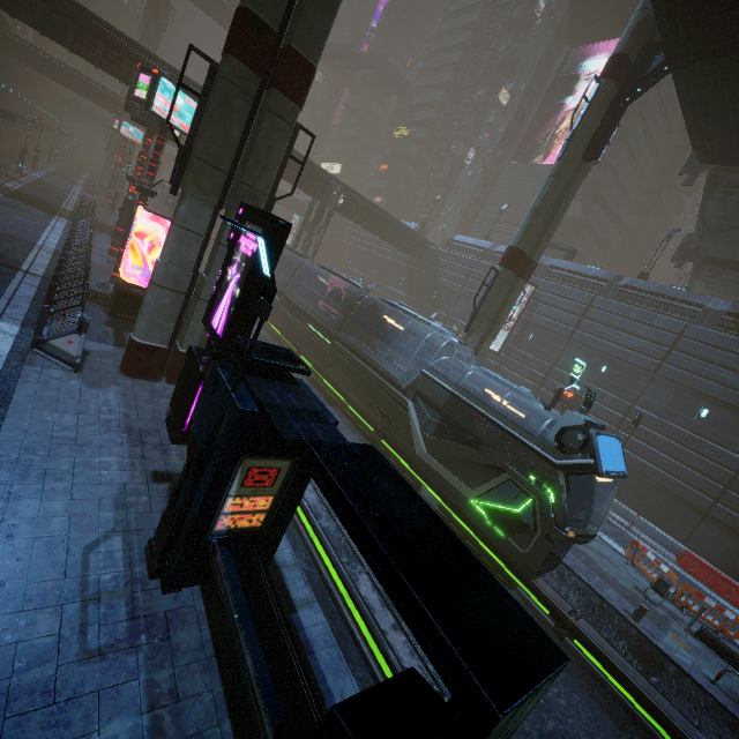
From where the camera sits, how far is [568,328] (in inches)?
1125

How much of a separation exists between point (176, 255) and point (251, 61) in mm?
5316

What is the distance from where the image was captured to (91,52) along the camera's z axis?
22.0 m

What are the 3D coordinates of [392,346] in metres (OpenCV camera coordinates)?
(1.05, -1.05, 17.19)

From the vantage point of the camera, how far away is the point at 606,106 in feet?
55.6

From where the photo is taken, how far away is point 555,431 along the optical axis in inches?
449

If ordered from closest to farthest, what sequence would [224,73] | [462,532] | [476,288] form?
1. [224,73]
2. [462,532]
3. [476,288]

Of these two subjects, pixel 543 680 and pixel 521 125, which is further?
pixel 521 125

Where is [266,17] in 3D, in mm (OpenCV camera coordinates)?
(-2565, -8728, 9172)

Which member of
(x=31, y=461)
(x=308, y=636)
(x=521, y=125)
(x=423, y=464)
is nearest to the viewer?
(x=308, y=636)

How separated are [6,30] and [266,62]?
52.5 metres

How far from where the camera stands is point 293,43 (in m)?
9.70

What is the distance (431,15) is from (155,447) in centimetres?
10459

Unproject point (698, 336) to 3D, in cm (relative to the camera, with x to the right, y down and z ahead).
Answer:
(2025, -203, 2278)

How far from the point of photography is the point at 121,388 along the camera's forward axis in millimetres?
10477

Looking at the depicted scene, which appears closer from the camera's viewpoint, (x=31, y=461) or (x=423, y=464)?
(x=31, y=461)

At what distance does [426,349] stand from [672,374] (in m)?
17.8

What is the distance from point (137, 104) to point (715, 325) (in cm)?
3566

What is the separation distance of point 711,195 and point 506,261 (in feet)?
55.0

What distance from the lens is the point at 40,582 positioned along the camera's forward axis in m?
5.21

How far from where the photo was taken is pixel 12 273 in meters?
14.3

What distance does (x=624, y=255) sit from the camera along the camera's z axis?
171 feet

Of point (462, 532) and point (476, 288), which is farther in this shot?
point (476, 288)
